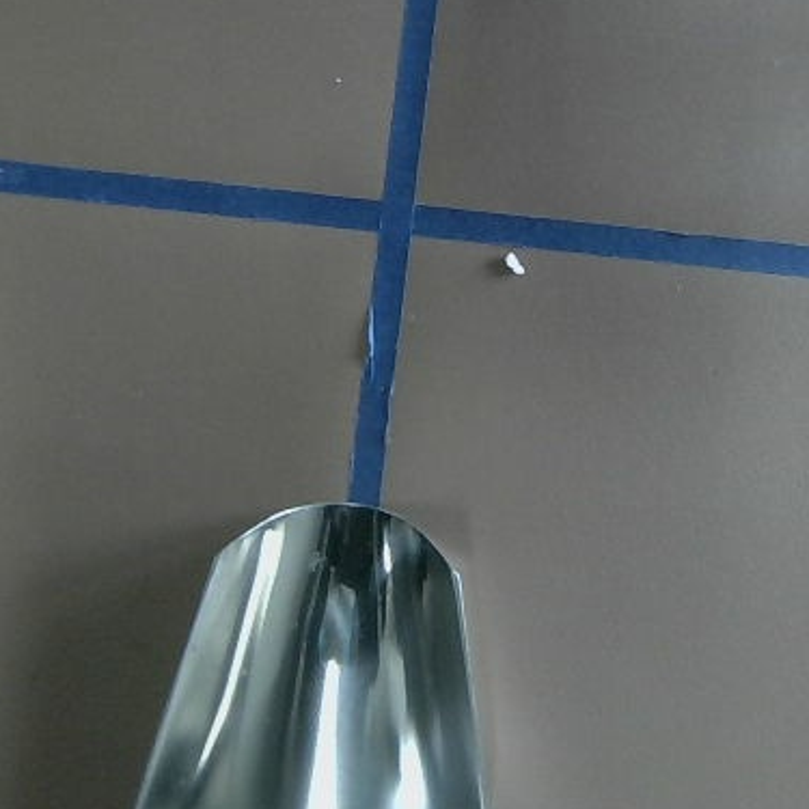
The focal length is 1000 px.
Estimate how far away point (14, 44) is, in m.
0.31
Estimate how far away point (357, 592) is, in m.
0.29
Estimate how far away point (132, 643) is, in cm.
30.1
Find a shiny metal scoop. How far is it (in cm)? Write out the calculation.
Location: (318, 702)
Edges: (184, 660), (464, 660)
Apparent size = 464 - 184 = 280 px
Physical size ~ 7.9 cm
Depth = focal length * physical size / apparent size = 1000 * 7.9 / 280 = 28.2 cm
